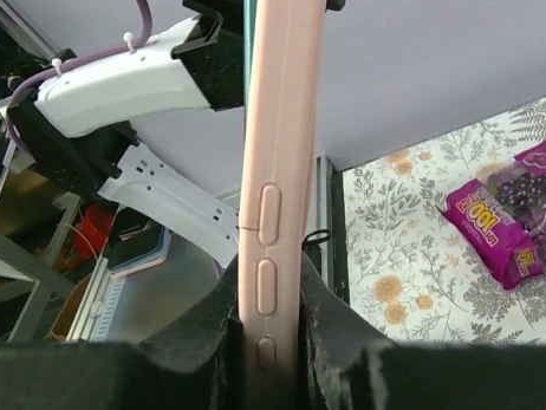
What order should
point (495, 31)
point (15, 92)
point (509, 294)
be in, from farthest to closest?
1. point (495, 31)
2. point (509, 294)
3. point (15, 92)

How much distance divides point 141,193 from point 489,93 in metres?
0.582

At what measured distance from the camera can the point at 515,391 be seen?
0.032m

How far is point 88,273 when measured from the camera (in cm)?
259.0

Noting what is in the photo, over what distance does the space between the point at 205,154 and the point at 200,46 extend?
587 mm

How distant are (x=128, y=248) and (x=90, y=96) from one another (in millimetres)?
608

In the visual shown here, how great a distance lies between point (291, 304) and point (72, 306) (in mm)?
1304

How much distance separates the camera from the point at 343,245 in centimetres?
71.4

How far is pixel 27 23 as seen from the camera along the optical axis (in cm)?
71.9

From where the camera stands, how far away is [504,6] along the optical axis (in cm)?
65.0

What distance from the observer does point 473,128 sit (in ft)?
2.374

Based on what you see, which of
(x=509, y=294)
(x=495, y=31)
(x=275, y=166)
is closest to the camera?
(x=275, y=166)

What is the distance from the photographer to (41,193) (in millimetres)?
2922

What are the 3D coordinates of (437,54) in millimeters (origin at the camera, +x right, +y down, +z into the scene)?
(255, -232, 711)

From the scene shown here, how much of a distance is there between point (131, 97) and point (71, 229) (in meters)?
2.518

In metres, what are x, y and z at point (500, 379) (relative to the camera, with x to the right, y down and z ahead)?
(0.016, 0.012, 0.032)

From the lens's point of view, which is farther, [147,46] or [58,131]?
[58,131]

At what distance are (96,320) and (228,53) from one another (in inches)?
30.20

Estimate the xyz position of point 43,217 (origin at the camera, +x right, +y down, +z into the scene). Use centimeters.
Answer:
(-145.6, 8.2, 292.1)

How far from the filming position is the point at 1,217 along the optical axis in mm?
2830

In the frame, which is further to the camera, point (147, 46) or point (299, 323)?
point (147, 46)

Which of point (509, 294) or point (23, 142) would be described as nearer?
point (23, 142)

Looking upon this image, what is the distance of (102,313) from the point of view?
3.054 feet
